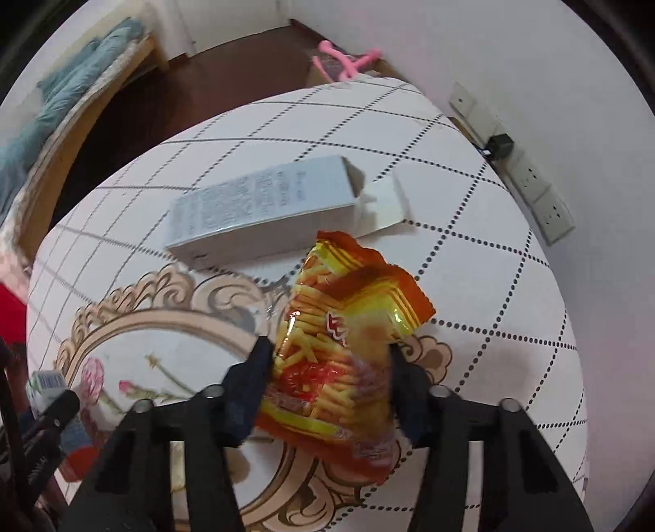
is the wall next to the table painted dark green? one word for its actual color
White
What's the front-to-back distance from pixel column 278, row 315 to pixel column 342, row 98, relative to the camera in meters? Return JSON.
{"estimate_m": 0.060}
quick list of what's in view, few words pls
Table, snack bag, carton, wall outlets, bed, gripper
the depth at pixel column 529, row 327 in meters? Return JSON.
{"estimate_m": 0.122}
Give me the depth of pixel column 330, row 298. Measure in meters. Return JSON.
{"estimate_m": 0.103}
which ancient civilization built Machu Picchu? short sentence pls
The Inca built Machu Picchu.
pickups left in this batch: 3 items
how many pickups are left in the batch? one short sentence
There are 3 items left to pick up.
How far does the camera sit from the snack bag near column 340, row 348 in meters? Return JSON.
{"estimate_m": 0.098}
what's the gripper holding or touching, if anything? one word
Bag
